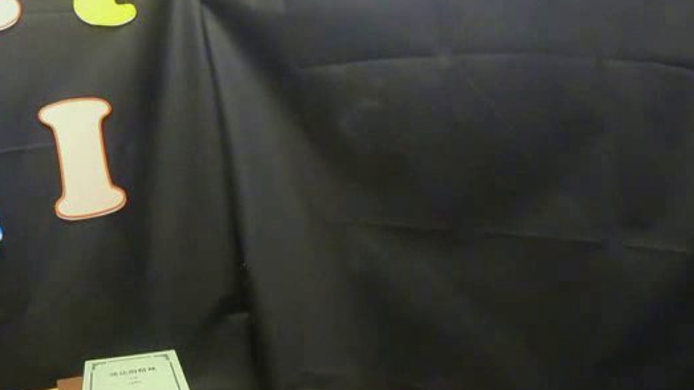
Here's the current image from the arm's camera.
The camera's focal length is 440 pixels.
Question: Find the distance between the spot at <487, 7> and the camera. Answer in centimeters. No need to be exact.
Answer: 72 cm.

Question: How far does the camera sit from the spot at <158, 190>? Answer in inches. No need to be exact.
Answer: 35 in.

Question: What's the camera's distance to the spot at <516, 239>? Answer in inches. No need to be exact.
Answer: 29 in.

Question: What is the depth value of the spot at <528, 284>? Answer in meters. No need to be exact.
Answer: 0.73 m.

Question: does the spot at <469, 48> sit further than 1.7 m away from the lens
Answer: Nope.

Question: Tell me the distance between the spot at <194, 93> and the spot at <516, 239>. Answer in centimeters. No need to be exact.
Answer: 78 cm.

